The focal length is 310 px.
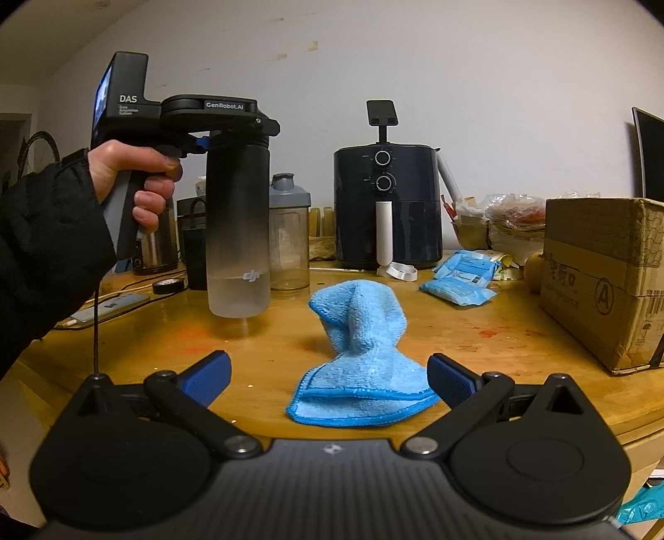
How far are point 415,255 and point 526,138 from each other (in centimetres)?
74.0

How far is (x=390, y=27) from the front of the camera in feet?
2.90

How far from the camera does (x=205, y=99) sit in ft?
0.69

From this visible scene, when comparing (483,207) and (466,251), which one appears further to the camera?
(483,207)

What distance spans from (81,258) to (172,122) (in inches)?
5.17

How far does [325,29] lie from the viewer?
94.0 centimetres

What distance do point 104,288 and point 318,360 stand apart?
0.58 meters

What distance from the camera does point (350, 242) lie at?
0.70 m

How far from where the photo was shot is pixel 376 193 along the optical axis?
0.64m

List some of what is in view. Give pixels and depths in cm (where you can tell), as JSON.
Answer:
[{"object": "cardboard box", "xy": [602, 278]}, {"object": "shaker bottle", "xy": [290, 241], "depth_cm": 50.0}, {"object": "dark air fryer", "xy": [388, 208], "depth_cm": 59.9}, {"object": "wooden table", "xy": [477, 345], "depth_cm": 30.7}, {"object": "crumpled blue cloth", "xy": [361, 353], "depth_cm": 22.2}, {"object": "tall water bottle", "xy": [238, 233]}]

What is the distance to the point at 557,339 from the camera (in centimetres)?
29.1

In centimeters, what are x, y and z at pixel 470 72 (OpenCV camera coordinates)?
(52.2, -77.1, 86.7)

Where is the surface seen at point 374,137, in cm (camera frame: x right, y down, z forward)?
(15.7, -51.1, 102.1)

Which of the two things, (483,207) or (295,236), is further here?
(483,207)

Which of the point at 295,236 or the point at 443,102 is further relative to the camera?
the point at 443,102

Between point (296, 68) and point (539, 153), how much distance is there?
3.248 ft

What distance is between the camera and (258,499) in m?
0.04

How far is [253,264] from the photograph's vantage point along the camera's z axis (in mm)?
319
